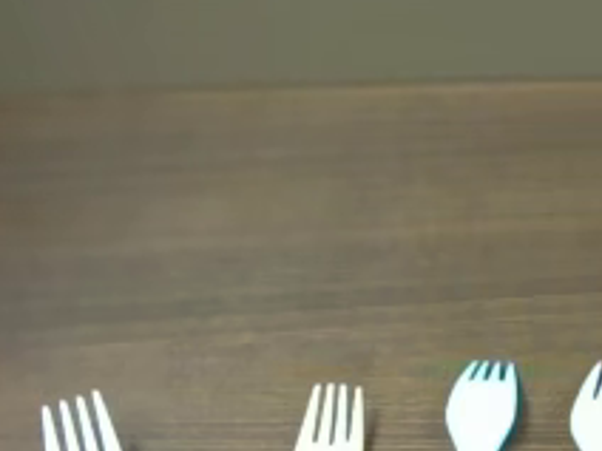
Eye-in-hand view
What's the range from the camera to point (498, 148)?
53.1 centimetres

Which sits closer to the camera, point (416, 259) or point (447, 78), in this frame?
point (416, 259)

distance from camera to point (35, 415)?
40.2 centimetres

Work out how far point (557, 412) is from the camera's viewpoint.
34.1 centimetres

